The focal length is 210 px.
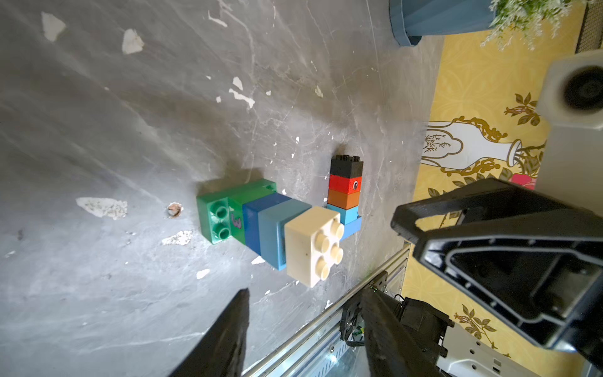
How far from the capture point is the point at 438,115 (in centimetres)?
63.7

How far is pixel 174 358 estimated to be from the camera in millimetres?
169

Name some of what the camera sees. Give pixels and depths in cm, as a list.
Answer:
- white brick (313, 244): 11.2 cm
- potted plant (424, 19): 31.5 cm
- long blue brick (352, 226): 29.2 cm
- tower (274, 228): 12.5 cm
- long green brick (212, 215): 15.2 cm
- tabletop (98, 131): 11.4 cm

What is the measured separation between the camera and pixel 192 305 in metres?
0.173

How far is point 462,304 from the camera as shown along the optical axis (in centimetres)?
62.5

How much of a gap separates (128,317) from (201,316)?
55 mm

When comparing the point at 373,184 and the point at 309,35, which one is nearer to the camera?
the point at 309,35

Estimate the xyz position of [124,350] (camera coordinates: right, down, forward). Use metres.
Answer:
(-0.121, 0.107, 0.143)

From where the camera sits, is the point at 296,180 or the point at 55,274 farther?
the point at 296,180

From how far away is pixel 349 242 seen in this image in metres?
0.364

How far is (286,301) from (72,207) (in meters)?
0.224

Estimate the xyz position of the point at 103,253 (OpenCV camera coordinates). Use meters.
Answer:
(-0.119, 0.039, 0.125)

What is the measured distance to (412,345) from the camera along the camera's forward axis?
0.065m

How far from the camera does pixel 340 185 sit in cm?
27.4

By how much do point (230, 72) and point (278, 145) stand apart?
0.072m

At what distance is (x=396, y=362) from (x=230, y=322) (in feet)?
0.178

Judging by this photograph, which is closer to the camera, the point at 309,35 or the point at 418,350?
the point at 418,350

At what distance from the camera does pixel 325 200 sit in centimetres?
28.8
